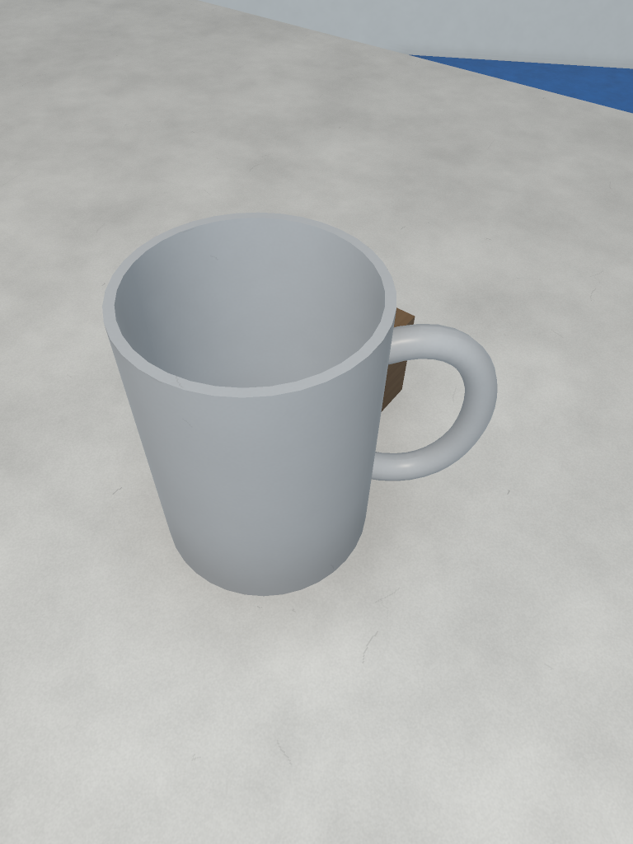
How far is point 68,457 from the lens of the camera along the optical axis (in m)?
0.253

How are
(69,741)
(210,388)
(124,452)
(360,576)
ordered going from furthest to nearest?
(124,452) > (360,576) > (69,741) > (210,388)

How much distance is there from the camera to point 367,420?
6.68 inches

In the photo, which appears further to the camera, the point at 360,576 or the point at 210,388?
the point at 360,576

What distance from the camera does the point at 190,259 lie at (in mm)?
188

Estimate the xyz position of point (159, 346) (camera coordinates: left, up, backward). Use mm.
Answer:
(50, 24, -196)

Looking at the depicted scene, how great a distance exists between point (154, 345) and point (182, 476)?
0.156 ft

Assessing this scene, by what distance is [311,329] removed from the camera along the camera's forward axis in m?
0.213

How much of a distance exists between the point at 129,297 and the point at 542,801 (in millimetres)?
184

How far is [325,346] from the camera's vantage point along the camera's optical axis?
215mm

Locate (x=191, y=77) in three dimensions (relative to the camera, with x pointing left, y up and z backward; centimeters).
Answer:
(10.2, 28.2, -50.6)

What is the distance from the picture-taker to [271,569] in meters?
0.201

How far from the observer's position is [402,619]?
0.211 metres

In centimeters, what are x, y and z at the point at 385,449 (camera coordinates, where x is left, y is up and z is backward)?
(-2.9, -1.2, -25.8)

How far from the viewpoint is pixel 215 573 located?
0.688 ft

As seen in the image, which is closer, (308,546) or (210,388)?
(210,388)

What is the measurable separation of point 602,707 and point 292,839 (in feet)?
0.335

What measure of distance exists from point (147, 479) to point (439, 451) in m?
0.116

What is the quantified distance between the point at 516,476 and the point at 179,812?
0.167 m

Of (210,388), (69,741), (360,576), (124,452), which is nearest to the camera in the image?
(210,388)

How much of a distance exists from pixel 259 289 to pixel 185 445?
0.234 feet

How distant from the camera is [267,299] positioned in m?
0.209

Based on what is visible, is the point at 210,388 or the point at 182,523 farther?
the point at 182,523
